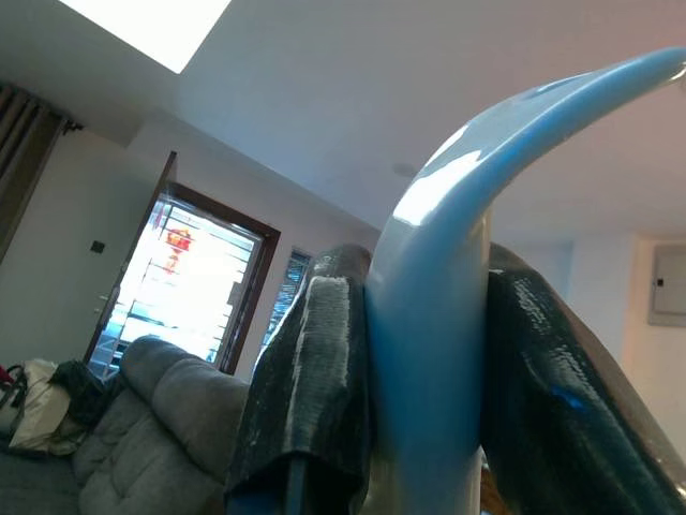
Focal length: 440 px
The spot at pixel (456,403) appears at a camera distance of 68 mm.
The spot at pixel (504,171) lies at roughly 62 mm from the camera.
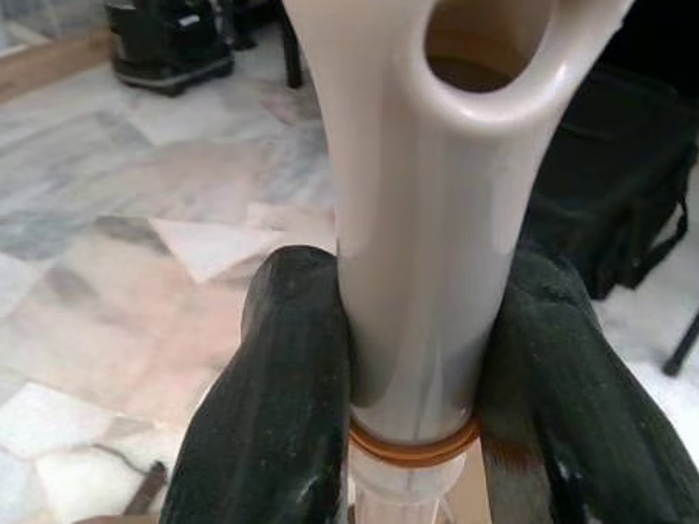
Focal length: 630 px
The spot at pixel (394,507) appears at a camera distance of 117 mm.
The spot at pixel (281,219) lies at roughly 1272 mm from the camera.
